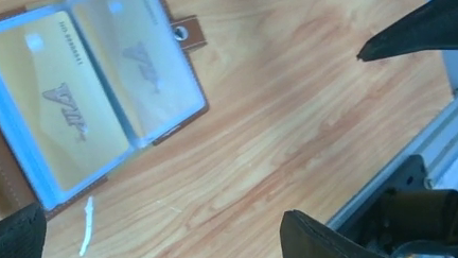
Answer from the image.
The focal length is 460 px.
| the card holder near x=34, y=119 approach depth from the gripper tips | 81 mm |
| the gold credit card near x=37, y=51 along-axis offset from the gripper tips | 112 mm |
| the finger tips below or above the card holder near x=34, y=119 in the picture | below |
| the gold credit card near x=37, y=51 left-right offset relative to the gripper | 68 mm left |
